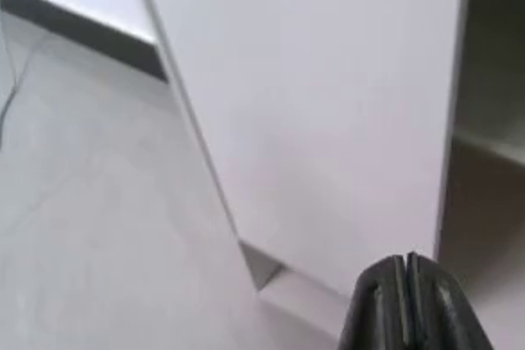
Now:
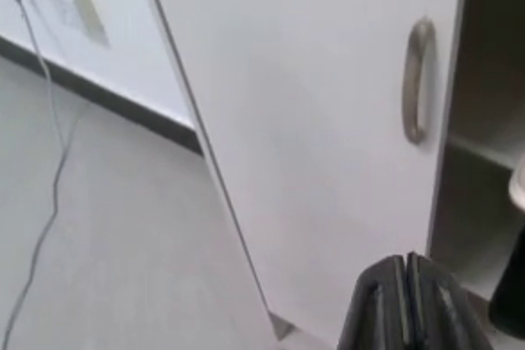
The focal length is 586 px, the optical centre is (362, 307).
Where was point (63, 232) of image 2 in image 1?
[4, 172]
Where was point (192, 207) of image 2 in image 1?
[159, 142]
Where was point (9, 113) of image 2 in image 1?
out of view
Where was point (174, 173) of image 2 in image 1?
[140, 105]
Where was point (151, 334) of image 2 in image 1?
[97, 286]
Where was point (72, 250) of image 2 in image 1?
[13, 192]
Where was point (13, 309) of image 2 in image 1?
out of view
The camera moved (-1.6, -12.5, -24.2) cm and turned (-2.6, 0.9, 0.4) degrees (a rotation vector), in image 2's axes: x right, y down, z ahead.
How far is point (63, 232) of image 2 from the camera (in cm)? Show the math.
Same point in image 1: (4, 172)
Lens distortion: small
Without the rotation = (4, 172) rotated by (2.6, -0.9, -0.4) degrees = (-14, 145)
Parallax in y = 145 - 232 = -87 px
Pixels from centre = 145 - 307 = -162 px
Depth = (focal length · move down - pixels from centre · move ahead) / parallax = (586 · (-12.5) - (-162) · (-24.2)) / (-87) = (-7325 - 3920.4) / (-87) = -11245.4 / (-87) = 129.3 cm
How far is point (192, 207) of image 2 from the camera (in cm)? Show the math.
Same point in image 1: (159, 142)
Lens distortion: small
Without the rotation = (159, 142) rotated by (2.6, -0.9, -0.4) degrees = (144, 113)
Parallax in y = 113 - 207 = -94 px
Pixels from centre = 113 - 307 = -194 px
Depth = (focal length · move down - pixels from centre · move ahead) / parallax = (586 · (-12.5) - (-194) · (-24.2)) / (-94) = (-7325 - 4694.8) / (-94) = -12019.8 / (-94) = 127.9 cm
